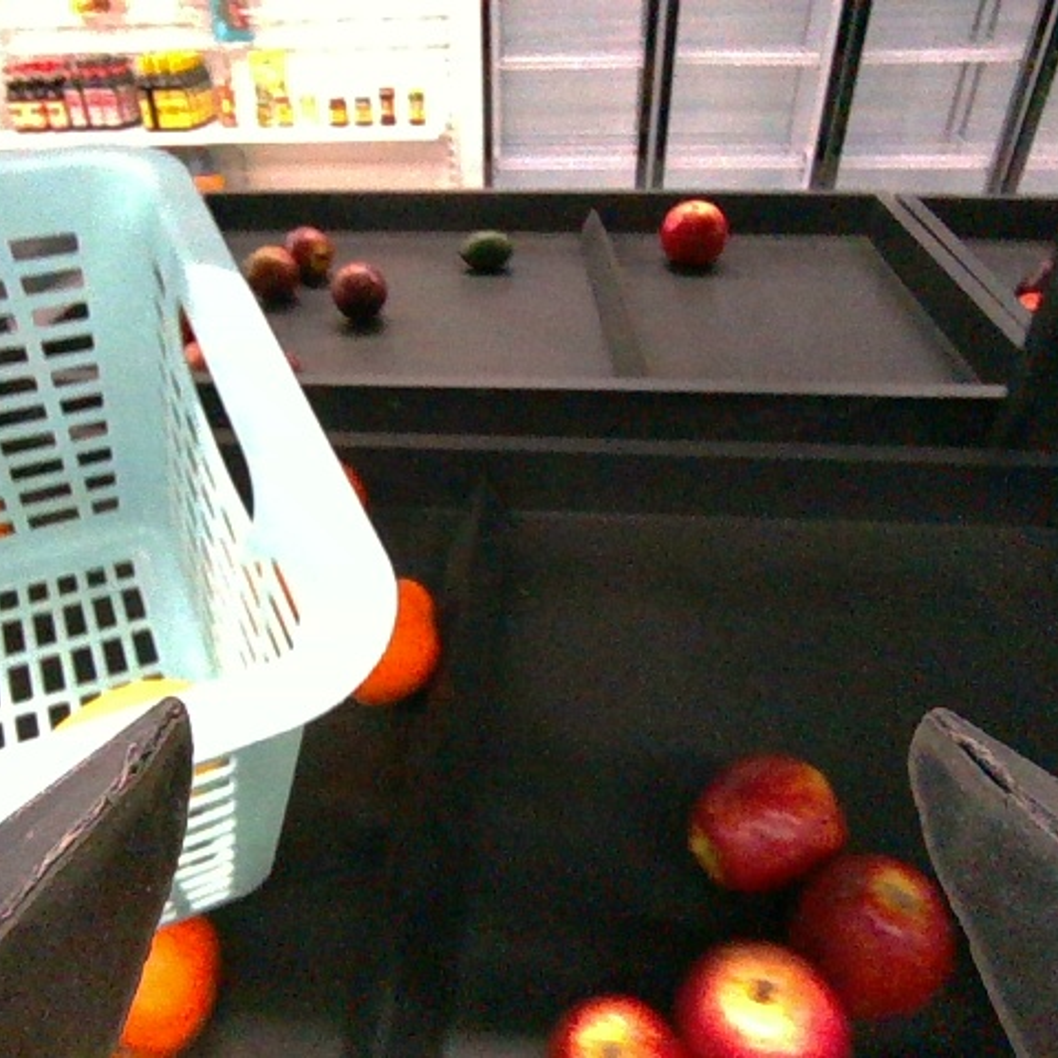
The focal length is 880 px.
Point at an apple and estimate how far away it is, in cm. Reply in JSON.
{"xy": [765, 821], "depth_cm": 48.9}
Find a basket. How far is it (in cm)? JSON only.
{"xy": [16, 534], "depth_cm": 43.3}
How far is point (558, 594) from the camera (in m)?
0.72
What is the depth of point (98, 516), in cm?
44.6
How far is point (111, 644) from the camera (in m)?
0.42
